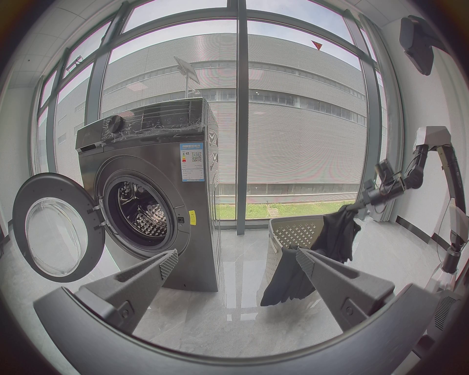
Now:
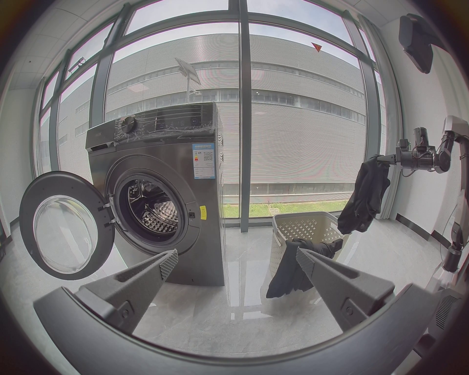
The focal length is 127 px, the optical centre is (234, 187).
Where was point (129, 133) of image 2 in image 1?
[116, 133]
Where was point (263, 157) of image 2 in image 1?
[261, 157]
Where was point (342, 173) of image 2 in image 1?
[341, 173]
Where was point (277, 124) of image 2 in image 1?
[275, 123]
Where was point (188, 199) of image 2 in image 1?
[176, 203]
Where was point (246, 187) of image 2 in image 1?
[243, 188]
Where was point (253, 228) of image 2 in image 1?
[250, 230]
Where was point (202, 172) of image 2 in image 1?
[190, 174]
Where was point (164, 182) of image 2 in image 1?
[152, 184]
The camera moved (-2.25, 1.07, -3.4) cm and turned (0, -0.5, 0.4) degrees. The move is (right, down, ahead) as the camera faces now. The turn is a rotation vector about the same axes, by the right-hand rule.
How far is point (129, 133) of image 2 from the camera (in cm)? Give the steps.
Same point in image 1: (116, 133)
Lens distortion: too large to triangulate
Depth by eye ≈ 33.2 cm
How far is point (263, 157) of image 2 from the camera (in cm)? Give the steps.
Same point in image 1: (261, 157)
Lens distortion: small
With the camera's turn undone = (261, 157) rotated by (0, 0.5, -0.4) degrees = (262, 157)
Disparity in x = 262 − 263 = -1 px, too small to triangulate
Depth by eye ≈ 105.2 cm
